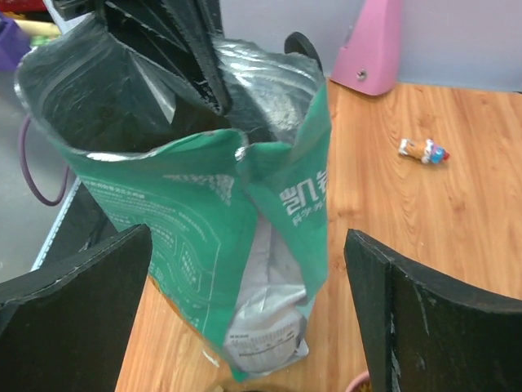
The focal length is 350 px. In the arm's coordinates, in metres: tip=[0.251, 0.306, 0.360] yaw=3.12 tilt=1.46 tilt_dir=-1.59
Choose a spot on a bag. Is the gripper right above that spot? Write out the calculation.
Bag: at (227, 193)
Going straight down, the gripper lands at: (246, 313)
Error right in the image ~ -0.011 m
Error up in the image ~ 0.028 m
Image right, in the arm's axes = (cos(yaw), sin(yaw)) = (cos(3.12), sin(3.12)) = (-1.000, 0.022)
Image up, in the arm's axes = (-sin(yaw), cos(yaw)) = (-0.022, -1.000)
Move = error right * image right + error up * image up = -0.011 * (-1.000, 0.022) + 0.028 * (-0.022, -1.000) = (0.010, -0.028) m
Target = tip + move = (0.251, 0.306) + (0.010, -0.028) = (0.261, 0.278) m
Length of the move = sqrt(0.010**2 + (-0.028)**2) = 0.030 m
Lined up (within 0.02 m)? 0.030 >= 0.02, so no
